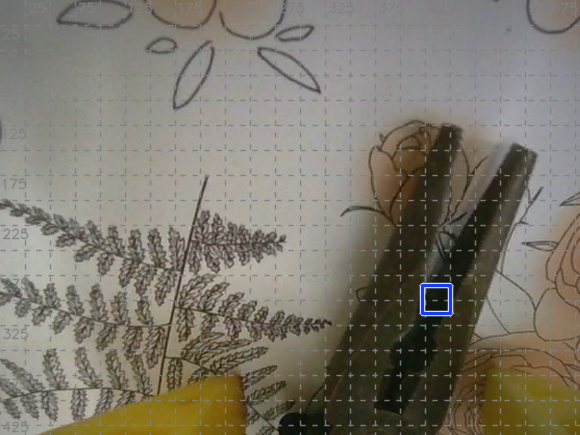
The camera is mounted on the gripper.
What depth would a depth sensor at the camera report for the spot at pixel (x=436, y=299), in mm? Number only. 72
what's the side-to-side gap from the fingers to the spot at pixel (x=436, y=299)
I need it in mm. right: 11
